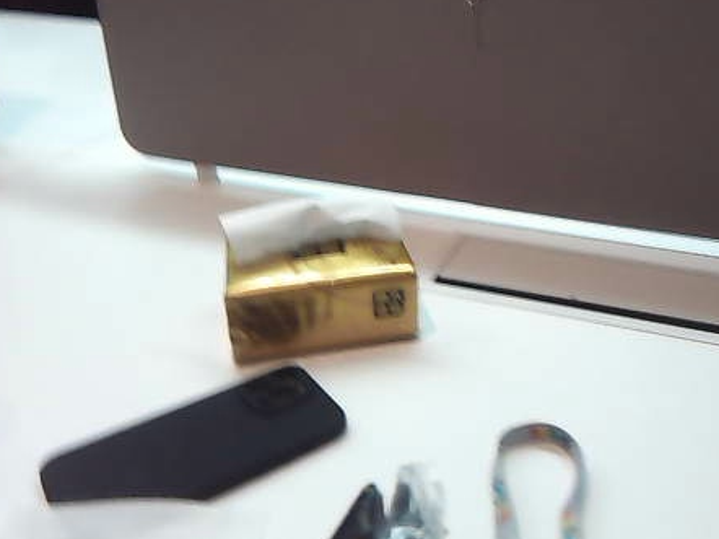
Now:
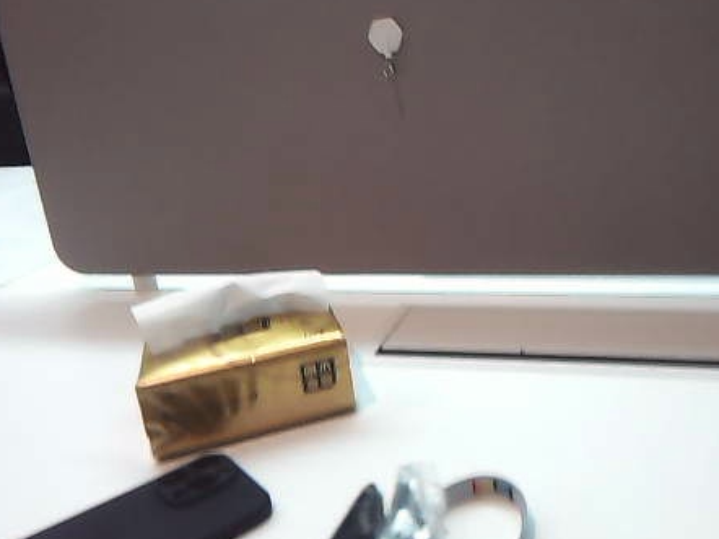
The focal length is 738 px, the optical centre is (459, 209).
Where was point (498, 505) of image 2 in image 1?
[555, 452]
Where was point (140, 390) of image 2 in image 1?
[228, 299]
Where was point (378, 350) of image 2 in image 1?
[436, 278]
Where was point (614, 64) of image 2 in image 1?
[708, 27]
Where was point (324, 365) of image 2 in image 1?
[394, 295]
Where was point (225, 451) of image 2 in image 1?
[300, 364]
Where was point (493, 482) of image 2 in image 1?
[550, 430]
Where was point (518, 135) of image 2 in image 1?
[597, 85]
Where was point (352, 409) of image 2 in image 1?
[414, 336]
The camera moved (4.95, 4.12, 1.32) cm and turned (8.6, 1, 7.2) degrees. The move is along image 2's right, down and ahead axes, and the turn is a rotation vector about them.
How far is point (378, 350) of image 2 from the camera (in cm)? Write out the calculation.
Same point in image 1: (436, 278)
Lens distortion: small
With the camera's turn undone = (436, 278) rotated by (-8.6, -1, -7.2) degrees = (438, 395)
Parallax in x = 438 − 378 = 60 px
Pixels from centre = 438 − 459 = -21 px
Depth = (focal length × move right − pixels from centre × move ahead) / parallax = (738 × 4.95 − (-21) × 1.32) / 60 = (3653.1 − (-27.72)) / 60 = 3680.82 / 60 = 61.3 cm
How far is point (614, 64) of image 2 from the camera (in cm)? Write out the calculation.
Same point in image 1: (708, 27)
Lens distortion: small
With the camera's turn undone = (708, 27) rotated by (-8.6, -1, -7.2) degrees = (670, 114)
Parallax in x = 670 − 614 = 56 px
Pixels from centre = 670 − 459 = 211 px
Depth = (focal length × move right − pixels from centre × move ahead) / parallax = (738 × 4.95 − 211 × 1.32) / 56 = (3653.1 − 278.52) / 56 = 3374.58 / 56 = 60.3 cm
